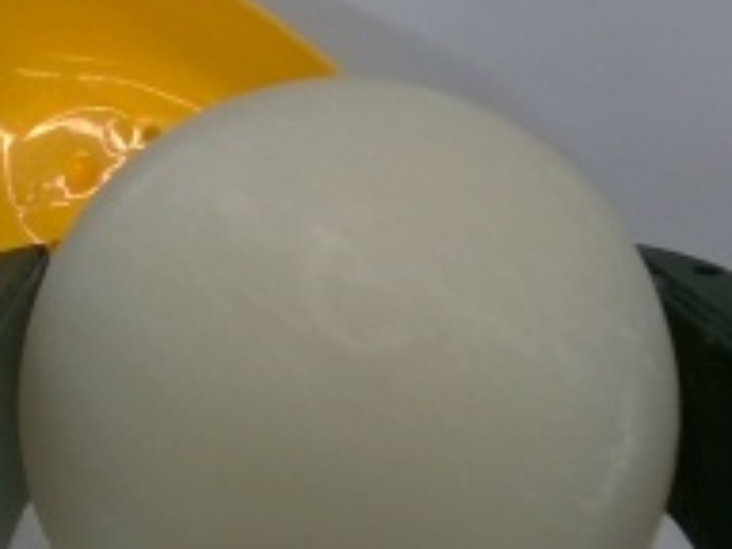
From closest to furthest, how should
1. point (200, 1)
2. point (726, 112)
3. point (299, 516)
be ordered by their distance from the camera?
point (299, 516) → point (200, 1) → point (726, 112)

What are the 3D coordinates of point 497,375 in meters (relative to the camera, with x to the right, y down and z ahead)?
(0.010, 0.008, 0.067)

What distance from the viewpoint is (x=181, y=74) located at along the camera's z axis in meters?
0.17

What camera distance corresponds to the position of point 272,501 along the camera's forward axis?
0.07 meters

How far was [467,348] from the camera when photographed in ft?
0.22

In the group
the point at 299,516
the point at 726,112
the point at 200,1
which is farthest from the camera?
the point at 726,112

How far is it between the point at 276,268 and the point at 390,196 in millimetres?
11

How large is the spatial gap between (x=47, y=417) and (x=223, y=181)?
0.03 metres

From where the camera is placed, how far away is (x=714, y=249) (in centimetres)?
19.2

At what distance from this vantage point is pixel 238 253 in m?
0.07

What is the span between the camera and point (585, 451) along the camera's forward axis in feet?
0.23

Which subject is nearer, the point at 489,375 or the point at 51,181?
the point at 489,375

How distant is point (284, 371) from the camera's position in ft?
0.21

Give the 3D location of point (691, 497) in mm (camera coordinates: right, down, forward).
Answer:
(31, 22, 85)

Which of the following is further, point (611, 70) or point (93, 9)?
point (611, 70)

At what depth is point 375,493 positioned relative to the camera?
0.07m

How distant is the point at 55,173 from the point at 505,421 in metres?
0.13

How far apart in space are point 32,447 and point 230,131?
3.4cm

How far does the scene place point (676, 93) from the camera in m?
0.20

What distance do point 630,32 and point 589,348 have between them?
0.509 ft

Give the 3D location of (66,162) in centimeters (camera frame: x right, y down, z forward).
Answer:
(-6.4, -2.4, 17.1)

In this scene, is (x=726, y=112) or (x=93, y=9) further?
(x=726, y=112)

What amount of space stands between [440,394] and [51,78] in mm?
137
